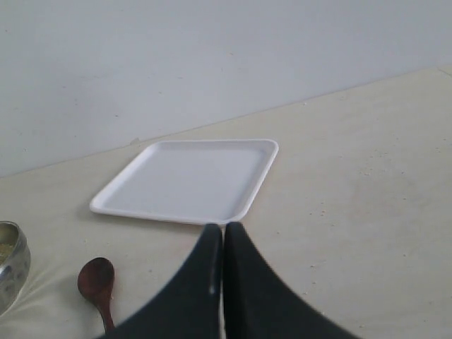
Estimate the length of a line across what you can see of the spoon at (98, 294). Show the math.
Physical size ≈ 3.3 cm
Edge pixels: (81, 294), (111, 294)
Size in pixels = 111 − 81 = 30 px
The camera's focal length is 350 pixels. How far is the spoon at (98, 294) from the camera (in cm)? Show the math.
Depth = focal length × physical size / size in pixels = 350 × 3.3 / 30 = 38.5 cm
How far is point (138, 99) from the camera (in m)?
0.665
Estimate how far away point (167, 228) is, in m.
0.452
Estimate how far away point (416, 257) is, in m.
0.326
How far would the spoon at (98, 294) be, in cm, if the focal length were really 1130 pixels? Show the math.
Depth = focal length × physical size / size in pixels = 1130 × 3.3 / 30 = 124.3 cm
